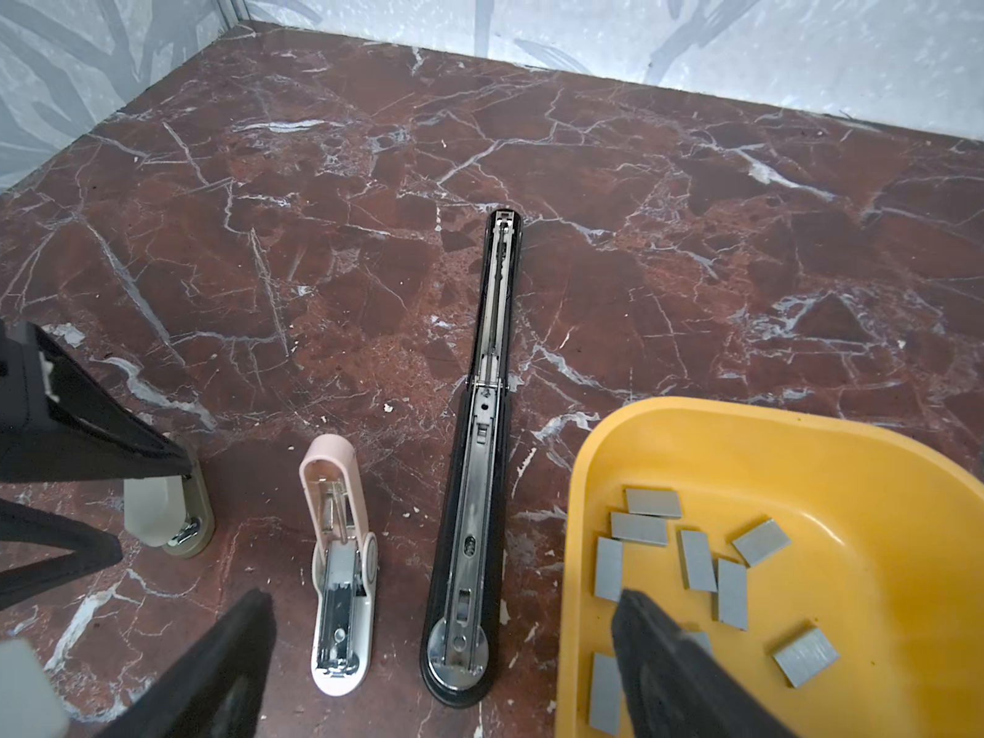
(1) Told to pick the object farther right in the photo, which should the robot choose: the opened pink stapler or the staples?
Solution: the staples
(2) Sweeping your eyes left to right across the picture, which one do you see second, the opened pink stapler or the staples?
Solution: the staples
